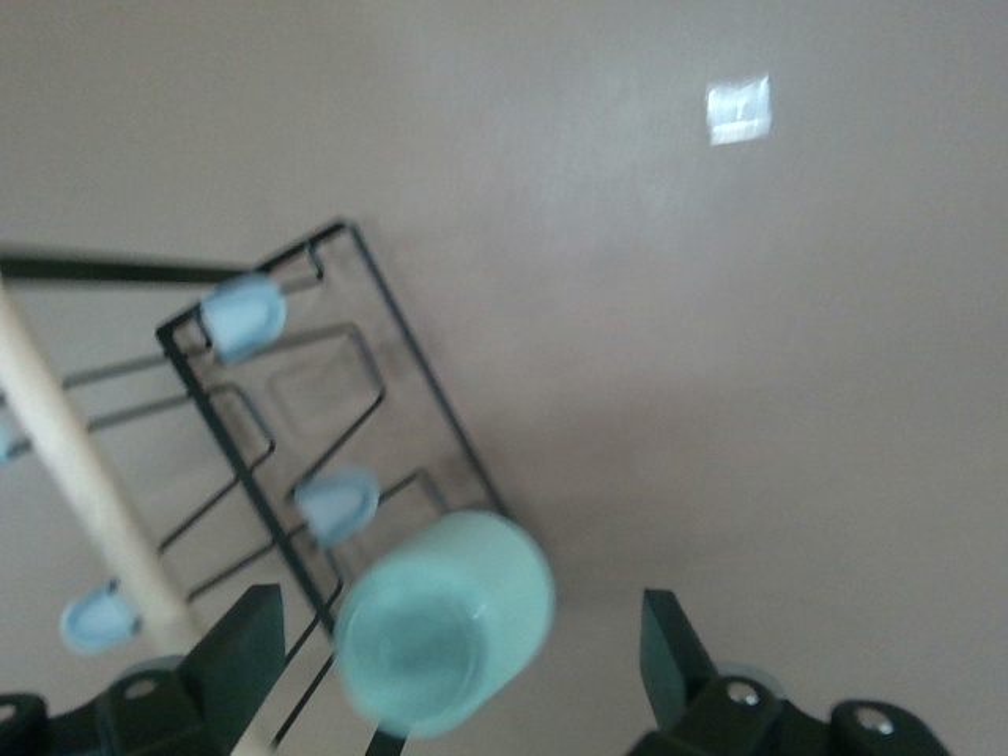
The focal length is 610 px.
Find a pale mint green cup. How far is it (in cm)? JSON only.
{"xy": [449, 615], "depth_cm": 21.0}
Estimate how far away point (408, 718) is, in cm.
20.4
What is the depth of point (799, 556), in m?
0.333
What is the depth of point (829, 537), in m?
0.330
